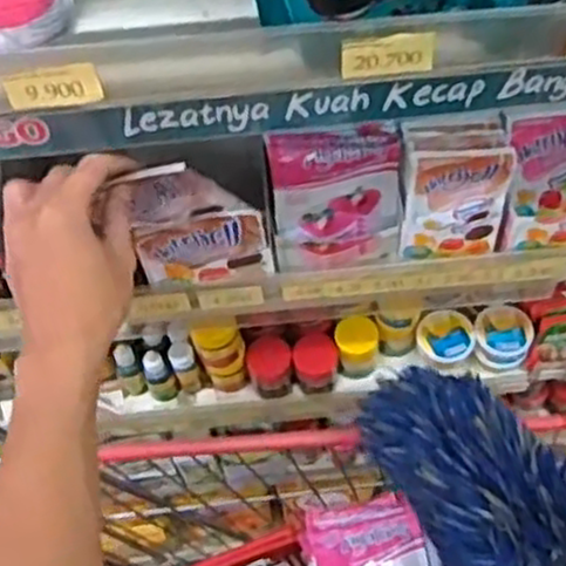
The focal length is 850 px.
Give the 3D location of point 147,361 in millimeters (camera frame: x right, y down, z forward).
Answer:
(-132, 77, 841)

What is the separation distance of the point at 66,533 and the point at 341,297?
32.3 centimetres

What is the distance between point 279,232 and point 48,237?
0.719 feet

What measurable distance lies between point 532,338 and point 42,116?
536 mm

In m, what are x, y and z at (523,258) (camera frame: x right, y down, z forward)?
(0.194, -0.020, 0.680)

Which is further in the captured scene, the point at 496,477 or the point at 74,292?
the point at 496,477

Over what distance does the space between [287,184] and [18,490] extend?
1.032 feet

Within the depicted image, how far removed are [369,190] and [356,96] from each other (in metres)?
0.17

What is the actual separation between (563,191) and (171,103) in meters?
0.35

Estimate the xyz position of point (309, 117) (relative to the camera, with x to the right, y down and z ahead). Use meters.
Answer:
(0.017, -0.099, 0.519)

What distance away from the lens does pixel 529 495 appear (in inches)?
23.03

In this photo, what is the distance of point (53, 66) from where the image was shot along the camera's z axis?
0.47m

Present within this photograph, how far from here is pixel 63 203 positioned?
19.98 inches

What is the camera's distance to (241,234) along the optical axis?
0.63m

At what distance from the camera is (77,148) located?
1.741 feet

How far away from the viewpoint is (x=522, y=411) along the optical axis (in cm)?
100.8

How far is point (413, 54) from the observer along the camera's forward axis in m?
0.48

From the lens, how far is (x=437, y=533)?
618mm

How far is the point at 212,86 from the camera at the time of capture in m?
0.50
